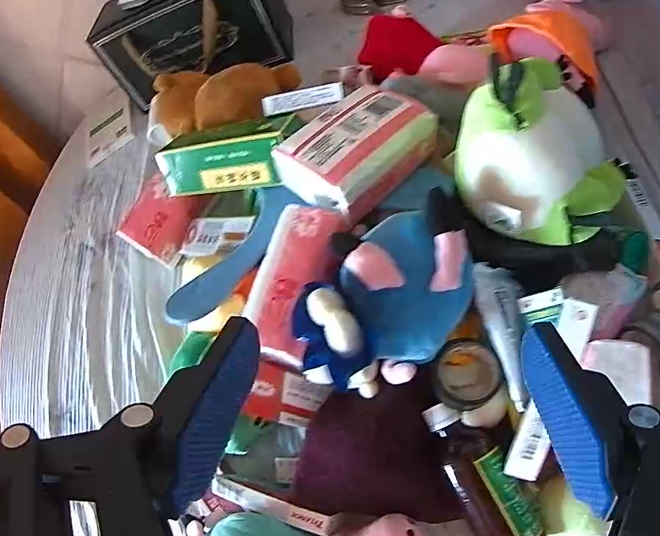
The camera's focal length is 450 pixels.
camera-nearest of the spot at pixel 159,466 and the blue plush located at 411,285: spot at pixel 159,466
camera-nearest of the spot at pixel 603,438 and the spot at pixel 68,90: spot at pixel 603,438
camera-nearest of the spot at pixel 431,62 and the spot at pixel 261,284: spot at pixel 261,284
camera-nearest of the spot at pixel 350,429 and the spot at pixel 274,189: spot at pixel 350,429
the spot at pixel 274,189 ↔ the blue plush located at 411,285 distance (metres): 0.210
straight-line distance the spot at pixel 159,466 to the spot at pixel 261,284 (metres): 0.261
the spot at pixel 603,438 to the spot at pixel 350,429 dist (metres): 0.273
